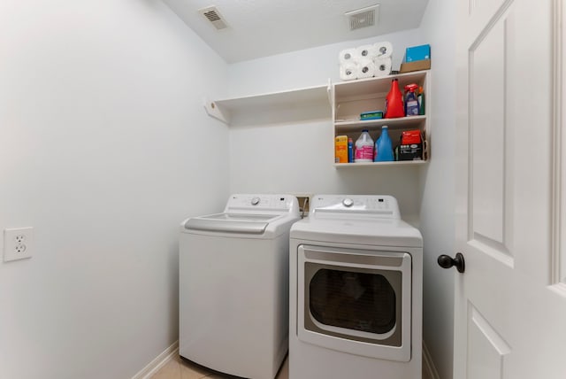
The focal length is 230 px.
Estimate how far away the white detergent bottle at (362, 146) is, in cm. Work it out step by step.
Endpoints: (364, 129), (363, 162)
Real size ≈ 25.1 cm
Size in pixels = √((364 - 363)² + (162 - 129)²) = 33 px
Depth = focal length × real size / size in pixels = 230 × 25.1 / 33 = 174.9 cm
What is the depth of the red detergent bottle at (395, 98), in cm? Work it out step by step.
Endpoints: (394, 78), (394, 118)
Real size ≈ 28.3 cm
Size in pixels = 118 - 78 = 40 px
Depth = focal length × real size / size in pixels = 230 × 28.3 / 40 = 162.7 cm
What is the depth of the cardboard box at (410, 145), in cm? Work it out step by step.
Endpoints: (409, 130), (409, 160)
Real size ≈ 21.5 cm
Size in pixels = 160 - 130 = 30 px
Depth = focal length × real size / size in pixels = 230 × 21.5 / 30 = 164.8 cm
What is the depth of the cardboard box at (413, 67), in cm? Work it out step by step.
Endpoints: (399, 67), (431, 64)
Real size ≈ 21.7 cm
Size in pixels = √((431 - 399)² + (67 - 64)²) = 32 px
Depth = focal length × real size / size in pixels = 230 × 21.7 / 32 = 156.0 cm
